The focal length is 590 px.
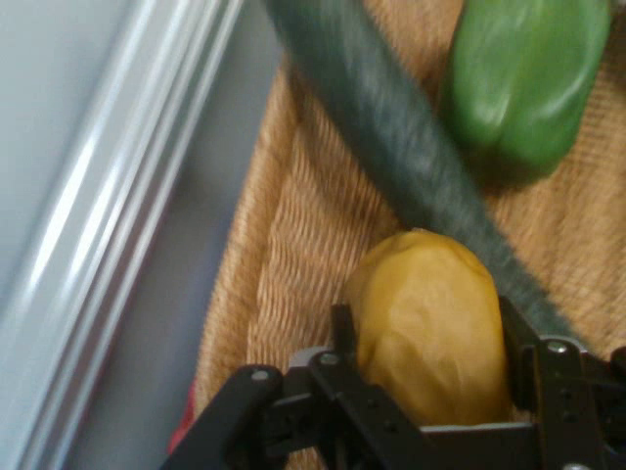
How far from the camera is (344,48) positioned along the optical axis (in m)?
0.223

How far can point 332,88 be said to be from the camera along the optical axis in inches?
9.07

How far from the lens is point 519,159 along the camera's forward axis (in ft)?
0.803

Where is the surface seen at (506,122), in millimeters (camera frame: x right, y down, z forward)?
(76, -44, 236)

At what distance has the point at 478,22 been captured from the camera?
0.780ft

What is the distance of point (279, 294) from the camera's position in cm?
28.2

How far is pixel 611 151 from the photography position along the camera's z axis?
0.906ft

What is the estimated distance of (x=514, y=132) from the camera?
0.780 feet

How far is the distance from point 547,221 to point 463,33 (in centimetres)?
9.6

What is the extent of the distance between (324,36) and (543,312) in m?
0.136

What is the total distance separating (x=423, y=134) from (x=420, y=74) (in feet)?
0.266

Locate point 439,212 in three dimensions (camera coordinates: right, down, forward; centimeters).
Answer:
(4.9, -0.8, 23.1)

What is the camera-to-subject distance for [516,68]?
0.233 metres

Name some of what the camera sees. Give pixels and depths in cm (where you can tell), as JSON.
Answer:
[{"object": "yellow-orange rounded vegetable", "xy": [430, 322]}, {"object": "cucumber", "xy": [391, 136], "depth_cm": 22.8}]
